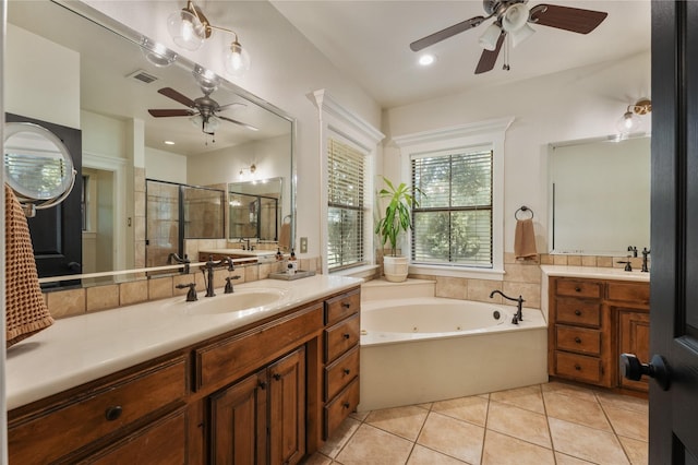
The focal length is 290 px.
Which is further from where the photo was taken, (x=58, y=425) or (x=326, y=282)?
(x=326, y=282)

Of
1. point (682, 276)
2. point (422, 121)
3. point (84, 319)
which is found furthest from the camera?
point (422, 121)

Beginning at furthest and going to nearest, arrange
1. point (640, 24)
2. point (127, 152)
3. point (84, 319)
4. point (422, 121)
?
1. point (422, 121)
2. point (640, 24)
3. point (127, 152)
4. point (84, 319)

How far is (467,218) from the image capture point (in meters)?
3.29

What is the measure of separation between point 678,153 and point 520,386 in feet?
7.95

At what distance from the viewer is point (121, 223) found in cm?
126

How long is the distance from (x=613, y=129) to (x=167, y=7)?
3506 millimetres

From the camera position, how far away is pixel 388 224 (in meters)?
3.30

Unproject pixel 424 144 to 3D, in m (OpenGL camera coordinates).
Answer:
(0.89, 1.03, -3.41)

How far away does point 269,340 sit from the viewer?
3.98 feet

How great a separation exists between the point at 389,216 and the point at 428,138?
40.4 inches

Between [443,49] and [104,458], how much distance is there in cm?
306

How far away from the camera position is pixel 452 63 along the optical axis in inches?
105

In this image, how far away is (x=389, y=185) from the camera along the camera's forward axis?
3.27 metres

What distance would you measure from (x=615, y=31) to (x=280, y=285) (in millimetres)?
3123

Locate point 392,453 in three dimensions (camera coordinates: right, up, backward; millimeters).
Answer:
(245, -1258, -1653)

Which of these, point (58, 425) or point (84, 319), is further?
point (84, 319)

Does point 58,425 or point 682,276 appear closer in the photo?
point 682,276

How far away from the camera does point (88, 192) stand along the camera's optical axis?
3.78 feet

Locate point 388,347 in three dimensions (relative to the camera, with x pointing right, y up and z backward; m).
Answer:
(0.29, -0.82, -2.08)

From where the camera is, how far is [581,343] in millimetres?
2293

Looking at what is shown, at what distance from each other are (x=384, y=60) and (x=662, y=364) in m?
2.76

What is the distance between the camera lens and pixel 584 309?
7.48 feet
